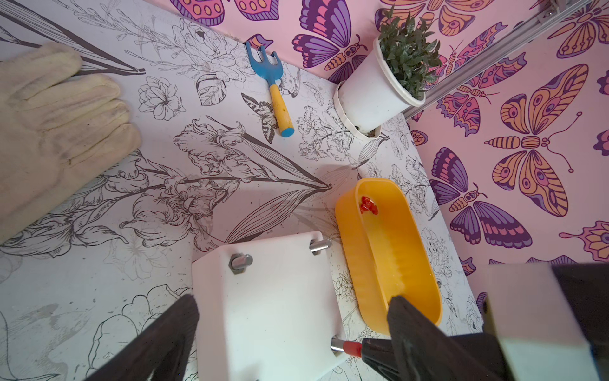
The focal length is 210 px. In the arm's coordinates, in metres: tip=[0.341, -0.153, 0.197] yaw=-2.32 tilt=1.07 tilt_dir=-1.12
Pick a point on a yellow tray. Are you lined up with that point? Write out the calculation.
Yellow tray: at (349, 231)
Going straight down, the gripper lands at: (234, 308)
Offset right in the picture: about 0.213 m
Offset up in the picture: about 0.108 m
Picture right, in the arm's axes = (cos(yaw), sin(yaw)) = (cos(-2.32), sin(-2.32)) = (-0.681, -0.732)
Picture up, in the arm's axes = (-sin(yaw), cos(yaw)) = (0.732, -0.681)
Move = offset right * picture right + offset up * picture up = 0.213 * (-0.681, -0.732) + 0.108 * (0.732, -0.681) = (-0.066, -0.229) m
Target = tip + move = (0.341, -0.153) + (-0.066, -0.229) = (0.275, -0.382) m
Length of the move = sqrt((-0.066)^2 + (-0.229)^2) = 0.238 m
Lined up (within 0.02 m)? 0.238 >= 0.02, so no
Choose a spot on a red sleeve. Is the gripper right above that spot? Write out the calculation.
Red sleeve: at (350, 347)
Going straight down, the gripper lands at: (234, 308)
Offset right in the picture: about 0.095 m
Offset up in the picture: about -0.028 m
Picture right, in the arm's axes = (cos(yaw), sin(yaw)) = (cos(-2.32), sin(-2.32)) = (-0.681, -0.732)
Picture up, in the arm's axes = (-sin(yaw), cos(yaw)) = (0.732, -0.681)
Move = offset right * picture right + offset up * picture up = 0.095 * (-0.681, -0.732) + (-0.028) * (0.732, -0.681) = (-0.085, -0.050) m
Target = tip + move = (0.341, -0.153) + (-0.085, -0.050) = (0.256, -0.203) m
Length of the move = sqrt((-0.085)^2 + (-0.050)^2) = 0.099 m
Lined up (within 0.02 m)? 0.099 >= 0.02, so no
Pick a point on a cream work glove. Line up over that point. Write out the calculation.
Cream work glove: at (56, 124)
Going straight down, the gripper lands at: (234, 308)
Offset right in the picture: about -0.169 m
Offset up in the picture: about 0.150 m
Picture right, in the arm's axes = (cos(yaw), sin(yaw)) = (cos(-2.32), sin(-2.32)) = (-0.681, -0.732)
Picture up, in the arm's axes = (-sin(yaw), cos(yaw)) = (0.732, -0.681)
Move = offset right * picture right + offset up * picture up = -0.169 * (-0.681, -0.732) + 0.150 * (0.732, -0.681) = (0.225, 0.022) m
Target = tip + move = (0.341, -0.153) + (0.225, 0.022) = (0.566, -0.131) m
Length of the move = sqrt(0.225^2 + 0.022^2) = 0.226 m
Lined up to begin with (within 0.02 m)? 0.226 >= 0.02, so no
